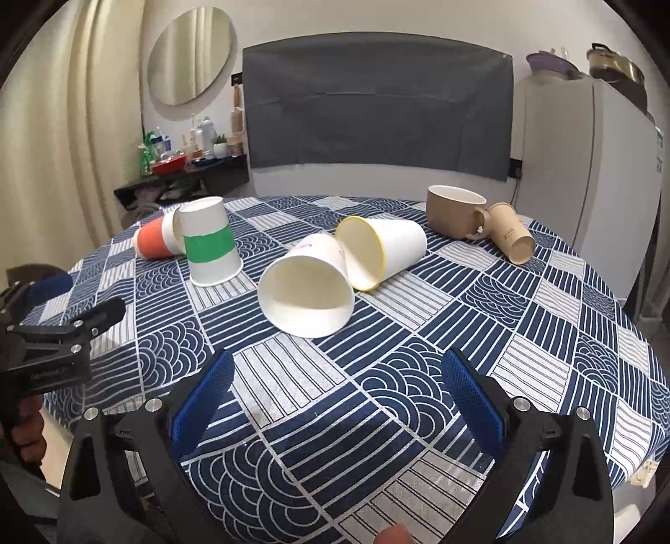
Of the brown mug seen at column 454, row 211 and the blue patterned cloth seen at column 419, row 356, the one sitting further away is the brown mug.
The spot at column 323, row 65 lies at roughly seven hundred eighty-eight millimetres from the camera.
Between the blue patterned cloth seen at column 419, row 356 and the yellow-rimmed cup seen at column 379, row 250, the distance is one hundred three millimetres.
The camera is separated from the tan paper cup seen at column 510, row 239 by two hundred ninety-eight millimetres.
